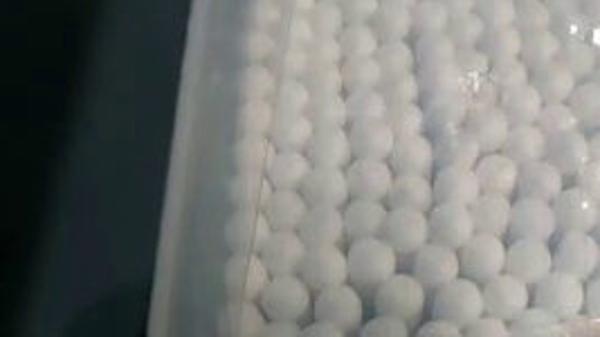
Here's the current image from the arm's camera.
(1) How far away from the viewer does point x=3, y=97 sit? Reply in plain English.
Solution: 20.0 centimeters, roughly.
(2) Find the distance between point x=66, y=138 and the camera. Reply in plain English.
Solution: Roughly 19.2 centimeters from the viewpoint.
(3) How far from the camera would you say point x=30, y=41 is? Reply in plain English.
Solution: About 20.7 centimeters.
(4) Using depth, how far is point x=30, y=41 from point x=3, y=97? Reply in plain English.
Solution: approx 1.7 centimeters
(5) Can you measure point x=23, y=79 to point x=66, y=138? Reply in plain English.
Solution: 2.2 centimeters or so.
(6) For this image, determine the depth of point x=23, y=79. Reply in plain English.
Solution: It's about 20.2 centimeters away.
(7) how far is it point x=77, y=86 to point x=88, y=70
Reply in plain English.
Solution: I get 0.5 centimeters.
